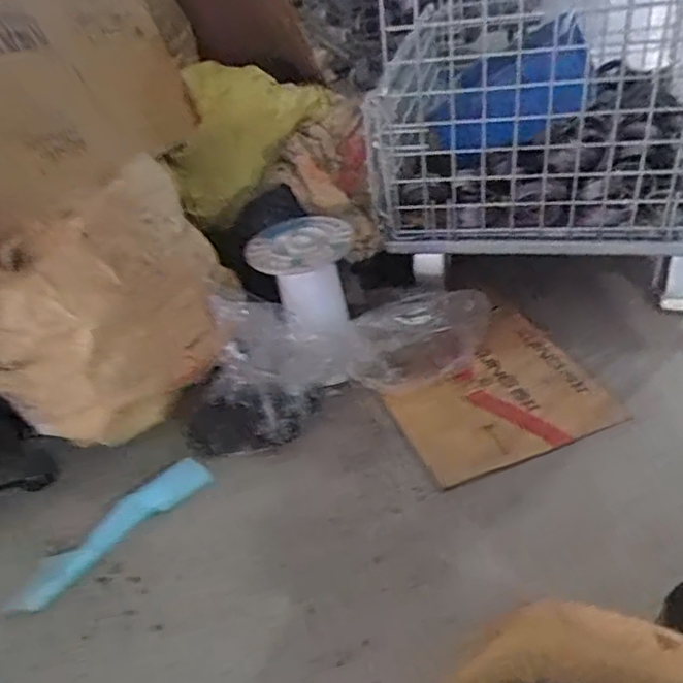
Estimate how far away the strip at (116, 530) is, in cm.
85.5
